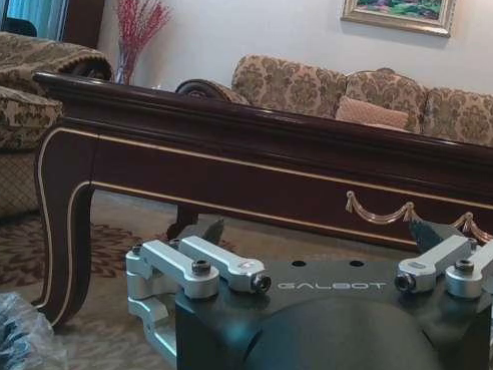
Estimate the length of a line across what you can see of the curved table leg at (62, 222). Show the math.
Physical span ≈ 38.7 cm
Edge pixels: (58, 324), (67, 130)
Span in the image = √((67 − 58)² + (324 − 130)²) = 194 px
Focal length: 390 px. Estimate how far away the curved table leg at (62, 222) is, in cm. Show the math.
Depth = focal length × physical span / span in the image = 390 × 38.7 / 194 = 77.8 cm
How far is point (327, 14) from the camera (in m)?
2.913
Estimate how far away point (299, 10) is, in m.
2.925
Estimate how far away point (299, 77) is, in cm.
261.7
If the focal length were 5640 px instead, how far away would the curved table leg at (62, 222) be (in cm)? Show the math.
Depth = focal length × physical span / span in the image = 5640 × 38.7 / 194 = 1125.1 cm
